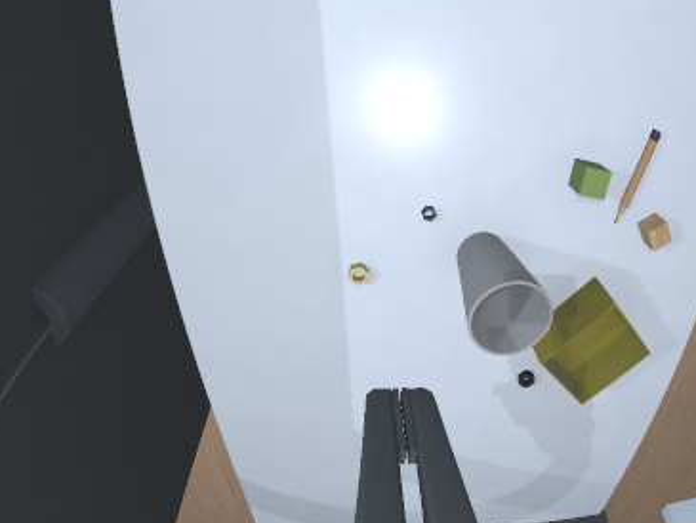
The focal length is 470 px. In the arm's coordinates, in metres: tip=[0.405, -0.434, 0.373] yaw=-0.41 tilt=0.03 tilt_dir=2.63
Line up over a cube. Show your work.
Cube: pixel (655, 231)
Spot straight below the gripper: (368, 116)
Error right in the picture ≈ 0.298 m
Error up in the picture ≈ -0.082 m
Picture right, in the arm's axes = (cos(yaw), sin(yaw)) = (cos(-0.41), sin(-0.41)) = (0.917, -0.399)
Picture up, in the arm's axes = (-sin(yaw), cos(yaw)) = (0.399, 0.917)
Move = error right · picture right + error up · picture up = 0.298 · (0.917, -0.399) + (-0.082) · (0.399, 0.917) = (0.241, -0.194) m
Goal = tip + move = (0.405, -0.434) + (0.241, -0.194) = (0.646, -0.628) m
Distance to move = √(0.241² + (-0.194)²) = 0.309 m
Lined up before moving (within 0.02 m)? 0.309 ≥ 0.02, so no
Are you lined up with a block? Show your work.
Block: pixel (590, 178)
Spot straight below the gripper: (368, 116)
Error right in the picture ≈ 0.204 m
Error up in the picture ≈ -0.035 m
Picture right, in the arm's axes = (cos(yaw), sin(yaw)) = (cos(-0.41), sin(-0.41)) = (0.917, -0.399)
Picture up, in the arm's axes = (-sin(yaw), cos(yaw)) = (0.399, 0.917)
Move = error right · picture right + error up · picture up = 0.204 · (0.917, -0.399) + (-0.035) · (0.399, 0.917) = (0.173, -0.113) m
Goal = tip + move = (0.405, -0.434) + (0.173, -0.113) = (0.578, -0.547) m
Distance to move = √(0.173² + (-0.113)²) = 0.207 m
Lined up (within 0.02 m)? 0.207 ≥ 0.02, so no
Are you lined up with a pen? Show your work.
Pen: pixel (639, 172)
Spot straight below the gripper: (368, 116)
Error right in the picture ≈ 0.271 m
Error up in the picture ≈ -0.027 m
Picture right, in the arm's axes = (cos(yaw), sin(yaw)) = (cos(-0.41), sin(-0.41)) = (0.917, -0.399)
Picture up, in the arm's axes = (-sin(yaw), cos(yaw)) = (0.399, 0.917)
Move = error right · picture right + error up · picture up = 0.271 · (0.917, -0.399) + (-0.027) · (0.399, 0.917) = (0.238, -0.133) m
Goal = tip + move = (0.405, -0.434) + (0.238, -0.133) = (0.643, -0.567) m
Distance to move = √(0.238² + (-0.133)²) = 0.273 m
Lined up (within 0.02 m)? 0.273 ≥ 0.02, so no
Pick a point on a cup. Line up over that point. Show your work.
Cup: pixel (506, 308)
Spot straight below the gripper: (368, 116)
Error right in the picture ≈ 0.133 m
Error up in the picture ≈ -0.159 m
Picture right, in the arm's axes = (cos(yaw), sin(yaw)) = (cos(-0.41), sin(-0.41)) = (0.917, -0.399)
Picture up, in the arm's axes = (-sin(yaw), cos(yaw)) = (0.399, 0.917)
Move = error right · picture right + error up · picture up = 0.133 · (0.917, -0.399) + (-0.159) · (0.399, 0.917) = (0.059, -0.199) m
Goal = tip + move = (0.405, -0.434) + (0.059, -0.199) = (0.464, -0.633) m
Distance to move = √(0.059² + (-0.199)²) = 0.208 m
Lined up before moving (within 0.02 m)? 0.208 ≥ 0.02, so no
